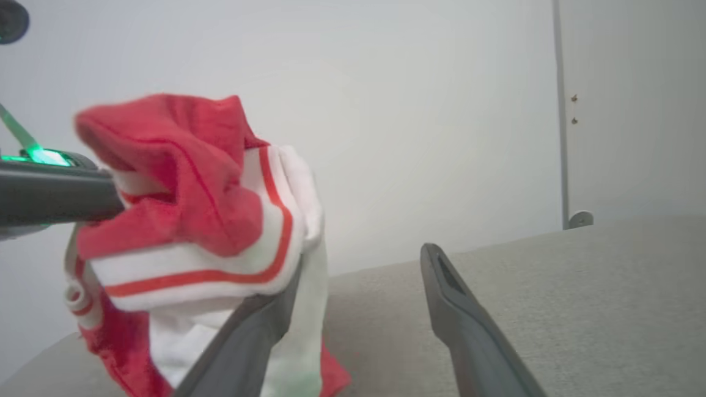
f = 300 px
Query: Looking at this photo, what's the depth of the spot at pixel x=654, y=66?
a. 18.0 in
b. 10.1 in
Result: a
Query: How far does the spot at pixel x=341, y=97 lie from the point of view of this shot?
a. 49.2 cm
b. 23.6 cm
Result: a
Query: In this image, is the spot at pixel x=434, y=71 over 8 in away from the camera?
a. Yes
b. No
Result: a
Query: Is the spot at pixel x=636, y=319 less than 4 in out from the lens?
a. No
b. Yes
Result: a
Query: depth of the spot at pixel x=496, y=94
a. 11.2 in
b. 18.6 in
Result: b
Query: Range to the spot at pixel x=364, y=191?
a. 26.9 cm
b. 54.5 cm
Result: b
